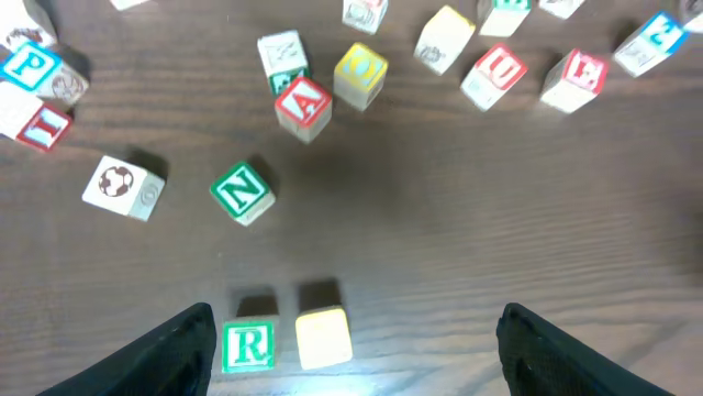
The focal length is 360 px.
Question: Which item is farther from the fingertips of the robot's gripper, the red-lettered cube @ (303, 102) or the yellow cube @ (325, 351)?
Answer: The red-lettered cube.

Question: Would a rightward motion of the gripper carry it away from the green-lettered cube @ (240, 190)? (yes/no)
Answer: Yes.

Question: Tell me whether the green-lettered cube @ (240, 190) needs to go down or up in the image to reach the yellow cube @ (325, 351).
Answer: Down.

